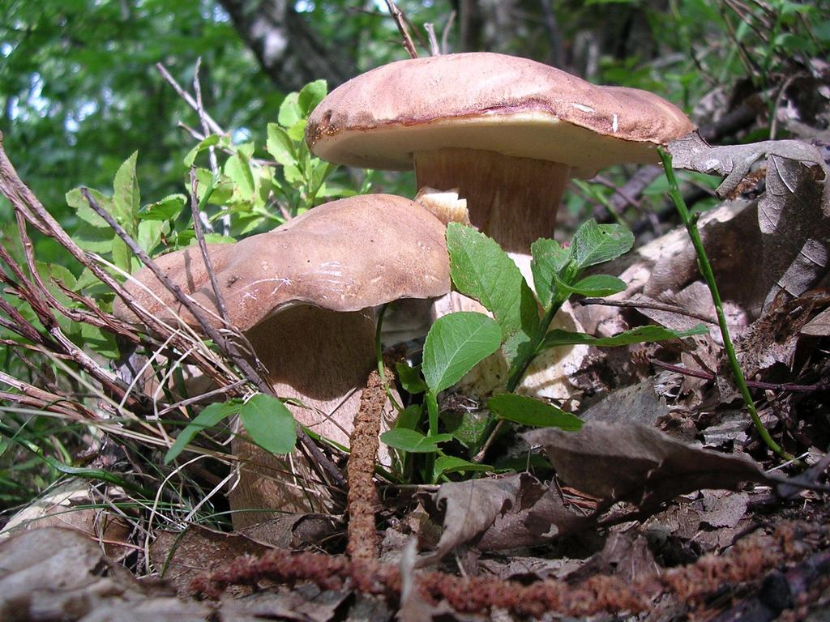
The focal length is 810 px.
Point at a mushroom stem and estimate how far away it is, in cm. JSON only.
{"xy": [311, 380], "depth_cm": 24.8}
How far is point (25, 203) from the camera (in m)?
0.229
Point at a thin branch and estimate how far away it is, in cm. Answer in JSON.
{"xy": [212, 334], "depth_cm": 20.9}
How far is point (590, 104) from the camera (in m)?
0.239
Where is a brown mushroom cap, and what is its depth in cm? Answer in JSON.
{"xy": [489, 115], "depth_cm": 23.6}
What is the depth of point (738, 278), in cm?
29.0
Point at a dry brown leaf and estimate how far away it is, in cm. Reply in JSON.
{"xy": [638, 462], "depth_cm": 18.4}
